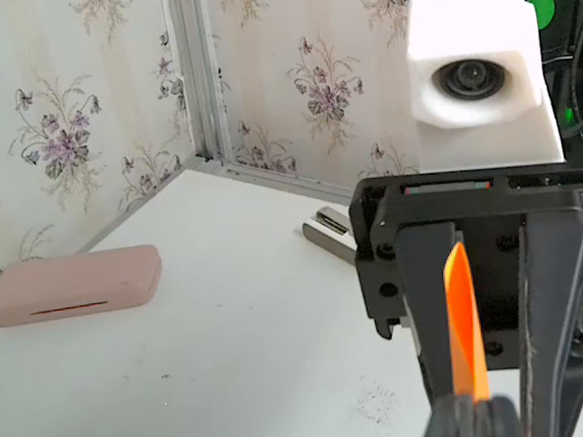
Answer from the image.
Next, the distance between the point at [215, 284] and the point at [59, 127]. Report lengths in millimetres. Around 270 millimetres.
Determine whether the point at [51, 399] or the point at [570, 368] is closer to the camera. The point at [570, 368].
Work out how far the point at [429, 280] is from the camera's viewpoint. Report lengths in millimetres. Around 196 millimetres.
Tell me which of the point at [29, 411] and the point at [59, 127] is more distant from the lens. The point at [59, 127].
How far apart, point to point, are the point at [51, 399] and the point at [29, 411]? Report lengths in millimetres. Around 18 millimetres.
